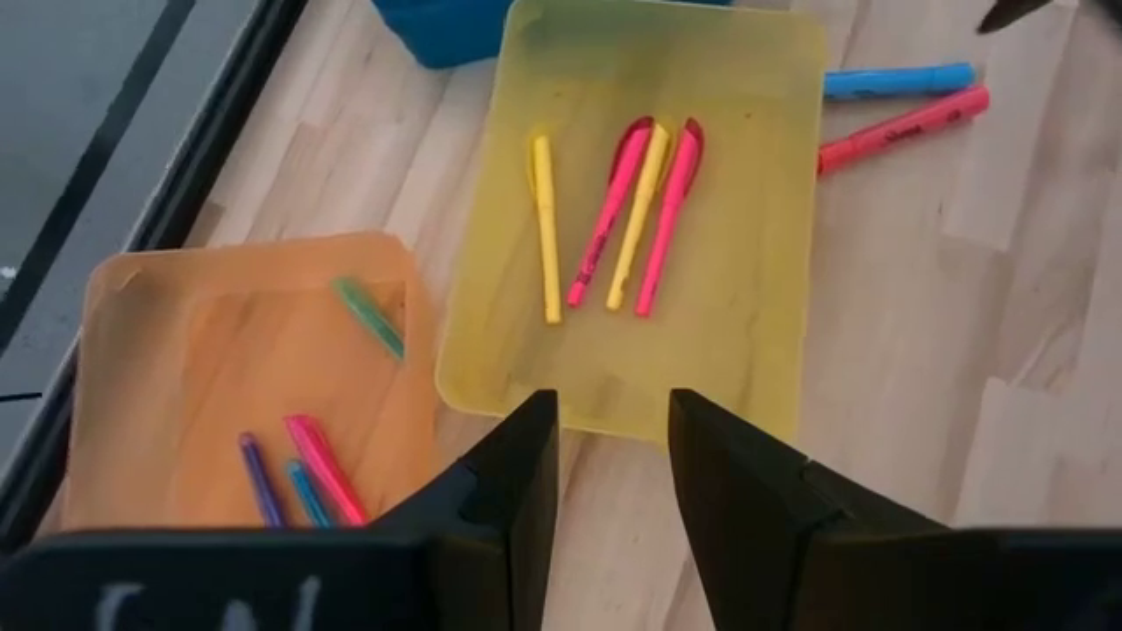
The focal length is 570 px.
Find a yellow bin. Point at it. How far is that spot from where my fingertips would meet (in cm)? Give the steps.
Where the fingertips would meet: pixel (618, 420), depth: about 11.0 cm
Yellow bin: pixel (609, 62), depth: about 40.0 cm
Ahead = object depth - fingertip depth = 40.0 - 11.0 = 29.0 cm
Right of the fingertips: about 2.1 cm
Down from the fingertips: about -20.2 cm
Straight-line distance = sqrt(ahead^2 + right^2 + down^2) = sqrt(29.0^2 + 2.1^2 + (-20.2)^2) = 35.4 cm
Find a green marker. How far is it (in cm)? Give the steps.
Pixel: (360, 305)
Edge pixels: (339, 278), (402, 354)
Size in the image = sqrt((402 - 339)^2 + (354 - 278)^2) = 99 px
Physical size: about 6.6 cm
Depth = focal length * physical size / size in the image = 570 * 6.6 / 99 = 38.0 cm
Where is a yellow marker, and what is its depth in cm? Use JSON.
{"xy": [660, 137], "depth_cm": 37.4}
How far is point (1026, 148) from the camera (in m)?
0.371
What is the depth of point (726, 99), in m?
0.390
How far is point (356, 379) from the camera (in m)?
0.367
